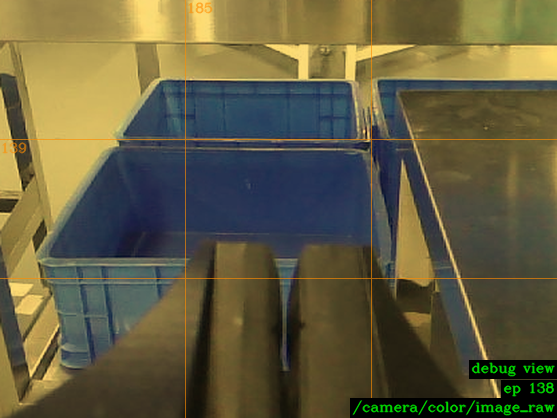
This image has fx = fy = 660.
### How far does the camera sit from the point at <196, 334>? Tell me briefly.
Approximately 8.9 centimetres.

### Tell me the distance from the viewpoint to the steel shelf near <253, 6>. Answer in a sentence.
The depth is 55.4 centimetres.

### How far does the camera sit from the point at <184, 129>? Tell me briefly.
Depth: 137.9 centimetres.

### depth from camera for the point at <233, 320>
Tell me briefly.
9.7 centimetres from the camera.

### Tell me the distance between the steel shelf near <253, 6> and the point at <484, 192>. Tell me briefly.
Looks like 25.4 centimetres.

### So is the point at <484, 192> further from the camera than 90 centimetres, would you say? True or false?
false

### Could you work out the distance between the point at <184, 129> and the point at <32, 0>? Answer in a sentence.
The distance is about 82.2 centimetres.

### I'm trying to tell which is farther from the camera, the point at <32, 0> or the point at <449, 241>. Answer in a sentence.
My answer is the point at <32, 0>.

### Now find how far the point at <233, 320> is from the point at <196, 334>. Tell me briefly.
Around 0.9 centimetres.

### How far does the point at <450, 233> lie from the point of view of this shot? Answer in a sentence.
I'd say 39.2 centimetres.

